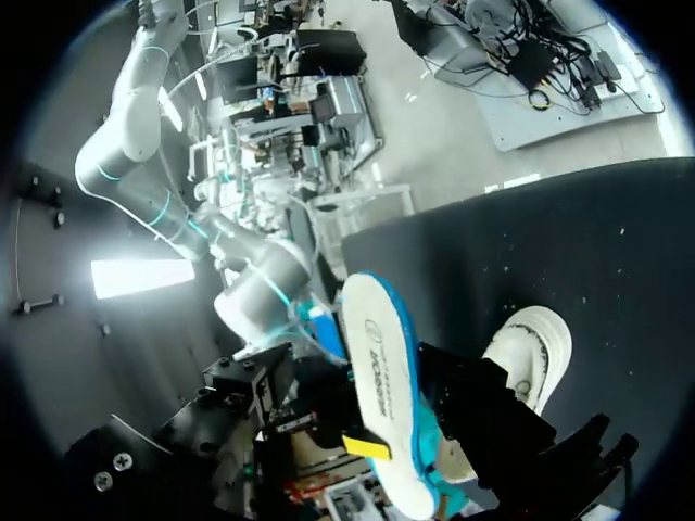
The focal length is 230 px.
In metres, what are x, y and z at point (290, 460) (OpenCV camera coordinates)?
(-1.112, 3.171, 2.677)

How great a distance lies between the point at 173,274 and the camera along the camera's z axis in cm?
228.3

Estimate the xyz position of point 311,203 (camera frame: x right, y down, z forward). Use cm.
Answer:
(-26.3, -37.1, 124.3)

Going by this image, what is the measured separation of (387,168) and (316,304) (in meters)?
1.244

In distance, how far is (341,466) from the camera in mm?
1864

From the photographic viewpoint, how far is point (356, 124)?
1.694 metres

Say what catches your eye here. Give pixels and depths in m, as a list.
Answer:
- insole (381, 380): 0.118 m

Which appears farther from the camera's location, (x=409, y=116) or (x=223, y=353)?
(x=223, y=353)

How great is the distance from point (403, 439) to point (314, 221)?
48.44 inches

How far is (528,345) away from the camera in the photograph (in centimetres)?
13.3

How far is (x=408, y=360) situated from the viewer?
9.3 cm

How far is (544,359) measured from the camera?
0.121 meters

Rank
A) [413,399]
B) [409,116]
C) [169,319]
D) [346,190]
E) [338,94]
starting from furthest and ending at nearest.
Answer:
[169,319], [346,190], [338,94], [409,116], [413,399]

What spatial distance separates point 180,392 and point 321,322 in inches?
132.28

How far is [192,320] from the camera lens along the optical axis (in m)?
4.002

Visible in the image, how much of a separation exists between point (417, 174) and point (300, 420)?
144.4cm

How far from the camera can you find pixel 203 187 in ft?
3.551

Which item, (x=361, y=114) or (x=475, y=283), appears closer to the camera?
(x=475, y=283)
